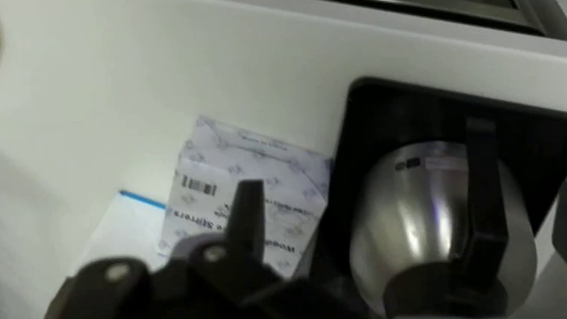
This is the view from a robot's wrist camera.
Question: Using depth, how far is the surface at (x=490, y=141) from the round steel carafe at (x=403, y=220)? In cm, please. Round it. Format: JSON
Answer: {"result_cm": 10}

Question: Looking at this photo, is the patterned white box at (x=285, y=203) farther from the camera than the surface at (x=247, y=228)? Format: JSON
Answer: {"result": true}

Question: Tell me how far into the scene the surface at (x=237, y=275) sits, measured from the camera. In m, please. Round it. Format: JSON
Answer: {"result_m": 0.11}

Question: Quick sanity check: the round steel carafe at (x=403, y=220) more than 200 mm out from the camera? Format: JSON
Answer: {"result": true}

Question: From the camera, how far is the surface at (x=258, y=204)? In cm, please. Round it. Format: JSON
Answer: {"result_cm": 14}

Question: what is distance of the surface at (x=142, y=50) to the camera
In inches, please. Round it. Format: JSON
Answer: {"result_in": 20}

